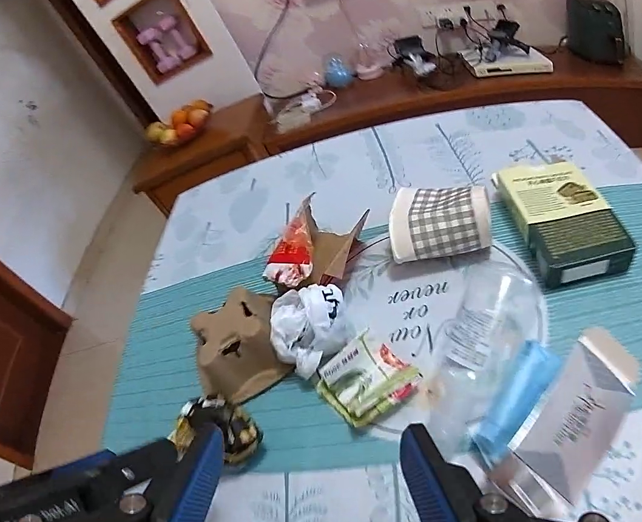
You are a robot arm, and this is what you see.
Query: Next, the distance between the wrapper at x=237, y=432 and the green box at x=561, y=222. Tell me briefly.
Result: They're about 30.4 cm apart.
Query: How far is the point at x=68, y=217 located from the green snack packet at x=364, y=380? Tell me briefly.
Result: About 242.6 cm.
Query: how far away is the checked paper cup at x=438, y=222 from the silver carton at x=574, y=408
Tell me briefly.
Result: Just about 17.4 cm.
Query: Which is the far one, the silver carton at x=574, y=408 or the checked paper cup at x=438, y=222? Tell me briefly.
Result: That's the checked paper cup.
